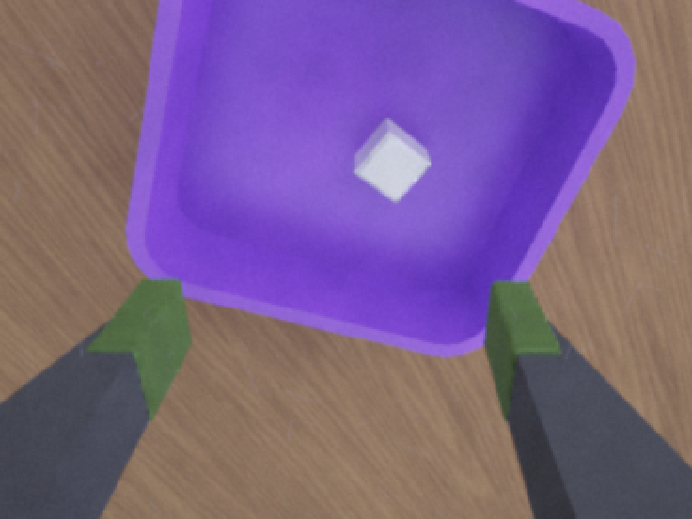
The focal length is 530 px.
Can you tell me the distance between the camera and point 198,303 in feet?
0.772

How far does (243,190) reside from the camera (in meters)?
0.204

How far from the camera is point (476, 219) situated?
0.208 metres

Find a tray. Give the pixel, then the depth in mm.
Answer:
[313,87], 183 mm

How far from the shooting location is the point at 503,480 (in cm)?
29.5

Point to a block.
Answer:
(392, 160)

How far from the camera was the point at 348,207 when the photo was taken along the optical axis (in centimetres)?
20.7

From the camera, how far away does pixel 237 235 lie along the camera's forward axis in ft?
0.703

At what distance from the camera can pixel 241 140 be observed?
194 mm
